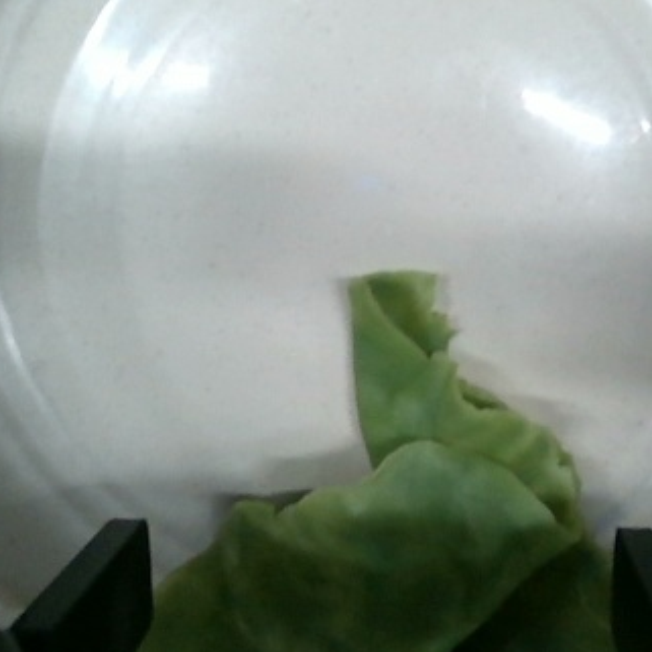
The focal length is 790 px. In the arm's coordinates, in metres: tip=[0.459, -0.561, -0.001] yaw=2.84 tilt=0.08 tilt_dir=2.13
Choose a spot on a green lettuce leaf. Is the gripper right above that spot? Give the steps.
Green lettuce leaf: pixel (384, 602)
Spot straight below the gripper: (383, 564)
Error right in the image ≈ 0.001 m
Error up in the image ≈ 0.004 m
Image right, in the arm's axes = (cos(yaw), sin(yaw)) = (cos(2.84), sin(2.84)) = (-0.955, 0.297)
Image up, in the arm's axes = (-sin(yaw), cos(yaw)) = (-0.297, -0.955)
Move = error right × image right + error up × image up = 0.001 × (-0.955, 0.297) + 0.004 × (-0.297, -0.955) = (-0.002, -0.004) m
New position = tip + move = (0.459, -0.561) + (-0.002, -0.004) = (0.457, -0.565) m
Distance to move = √((-0.002)² + (-0.004)²) = 0.004 m
Lined up (within 0.02 m)? 0.004 < 0.02, so yes
